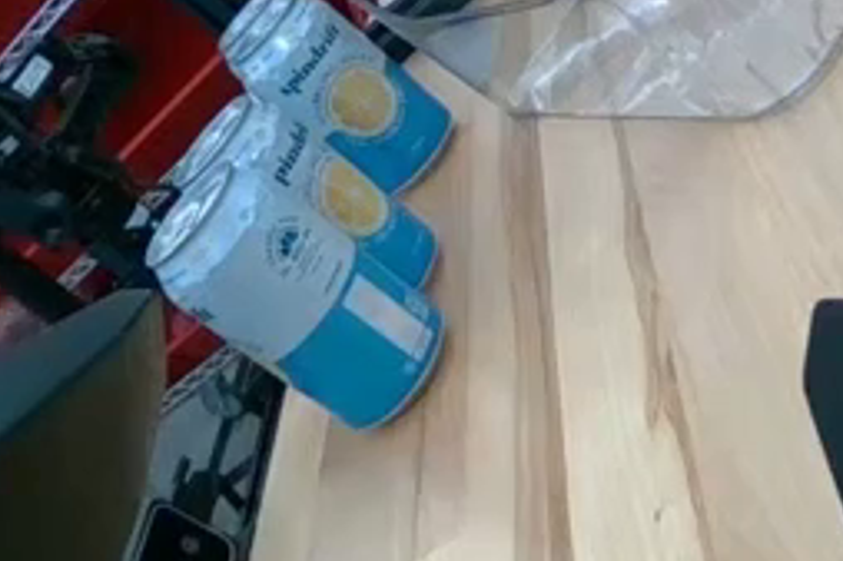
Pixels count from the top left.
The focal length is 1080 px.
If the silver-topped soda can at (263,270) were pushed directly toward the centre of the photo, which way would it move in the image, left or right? Right
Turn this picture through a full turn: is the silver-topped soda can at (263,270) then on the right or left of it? Left
